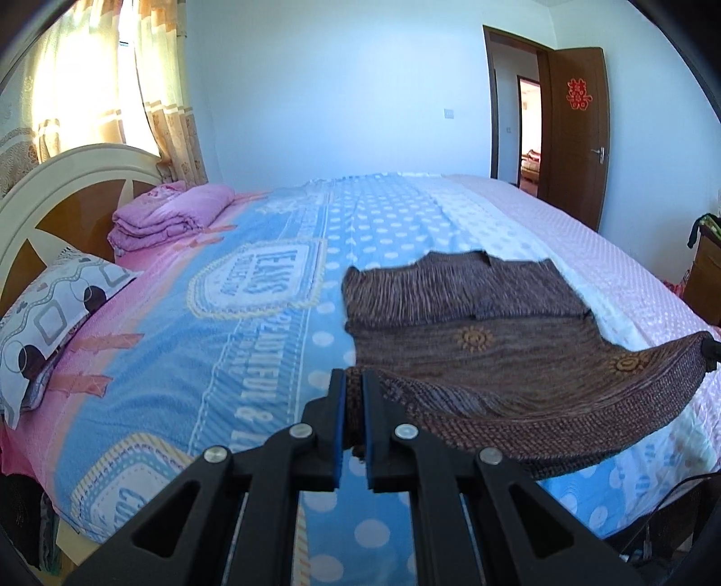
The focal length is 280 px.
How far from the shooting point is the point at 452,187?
43.59 inches

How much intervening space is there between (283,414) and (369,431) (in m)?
0.240

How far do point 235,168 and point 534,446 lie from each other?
2.611 m

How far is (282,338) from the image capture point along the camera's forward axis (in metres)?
0.392

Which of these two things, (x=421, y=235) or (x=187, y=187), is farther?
(x=187, y=187)

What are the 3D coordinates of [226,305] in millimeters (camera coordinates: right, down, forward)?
(-233, -3, 478)

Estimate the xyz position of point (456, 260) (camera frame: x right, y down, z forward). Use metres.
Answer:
(0.216, -0.096, 0.535)

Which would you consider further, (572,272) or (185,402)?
(572,272)

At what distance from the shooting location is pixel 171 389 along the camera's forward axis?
1.015 ft

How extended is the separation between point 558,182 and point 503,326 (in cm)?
287.4

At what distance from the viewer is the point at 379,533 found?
183 mm

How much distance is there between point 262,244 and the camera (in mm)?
695

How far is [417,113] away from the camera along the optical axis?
6.158 feet

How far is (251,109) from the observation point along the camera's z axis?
177.8cm

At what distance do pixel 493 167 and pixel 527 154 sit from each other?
104.04 inches

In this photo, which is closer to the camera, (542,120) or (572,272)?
(572,272)

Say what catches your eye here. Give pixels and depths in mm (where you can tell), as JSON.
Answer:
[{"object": "bed", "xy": [253, 343], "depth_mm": 387}, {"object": "headboard", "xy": [54, 199]}]

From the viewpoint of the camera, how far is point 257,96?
1716 mm
